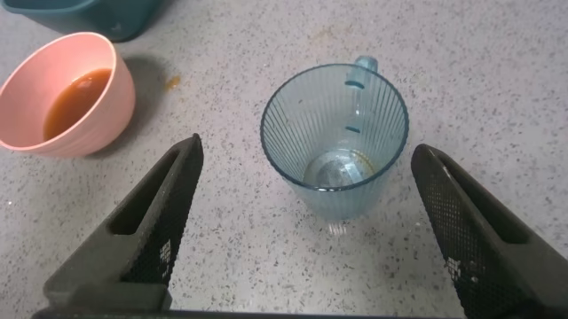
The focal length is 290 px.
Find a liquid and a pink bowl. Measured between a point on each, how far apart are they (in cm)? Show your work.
Liquid: at (75, 100), depth ~ 35.0 cm
Pink bowl: at (82, 52), depth ~ 33.6 cm
Gap across the image ~ 5.6 cm
Depth gap = 35.0 - 33.6 = 1.4 cm
Straight-line distance = sqrt(gap across the image**2 + depth gap**2) = sqrt(5.6**2 + 1.4**2) = 5.8 cm
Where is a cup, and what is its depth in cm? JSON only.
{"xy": [334, 122], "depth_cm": 23.6}
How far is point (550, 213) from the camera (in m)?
0.215
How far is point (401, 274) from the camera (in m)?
0.221
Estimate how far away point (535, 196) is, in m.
0.222
